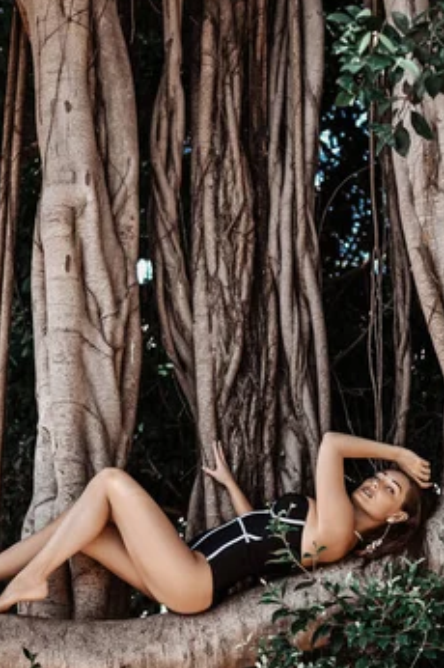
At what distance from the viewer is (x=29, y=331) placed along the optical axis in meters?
4.56

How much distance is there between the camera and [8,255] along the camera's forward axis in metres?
3.98

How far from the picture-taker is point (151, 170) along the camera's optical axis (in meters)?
4.06

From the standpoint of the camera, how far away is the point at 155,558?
3.41 meters

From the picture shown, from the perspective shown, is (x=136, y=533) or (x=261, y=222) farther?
(x=261, y=222)

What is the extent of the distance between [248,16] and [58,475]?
137 centimetres

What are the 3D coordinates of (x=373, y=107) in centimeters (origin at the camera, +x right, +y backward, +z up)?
(39, -391, 59)

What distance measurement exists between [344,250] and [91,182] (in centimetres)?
118

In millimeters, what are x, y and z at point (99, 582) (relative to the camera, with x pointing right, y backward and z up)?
(-296, -3605, -598)

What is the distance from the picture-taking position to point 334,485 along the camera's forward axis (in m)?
3.43

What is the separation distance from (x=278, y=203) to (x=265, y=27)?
50 cm

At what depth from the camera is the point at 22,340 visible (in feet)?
14.9

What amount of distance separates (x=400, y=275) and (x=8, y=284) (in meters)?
1.02

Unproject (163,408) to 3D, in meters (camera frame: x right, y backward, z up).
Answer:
(-0.18, -4.57, -0.23)

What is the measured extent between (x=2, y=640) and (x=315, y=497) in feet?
2.75

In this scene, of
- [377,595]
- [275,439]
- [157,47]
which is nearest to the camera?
[377,595]

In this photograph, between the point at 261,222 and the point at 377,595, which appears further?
the point at 261,222

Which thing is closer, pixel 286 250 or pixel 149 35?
pixel 286 250

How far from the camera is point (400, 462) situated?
3.51 meters

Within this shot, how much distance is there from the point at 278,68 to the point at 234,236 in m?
0.49

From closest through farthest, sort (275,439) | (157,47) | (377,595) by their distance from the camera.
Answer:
(377,595) < (275,439) < (157,47)

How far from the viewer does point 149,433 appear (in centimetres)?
454

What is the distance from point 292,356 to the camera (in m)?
3.88
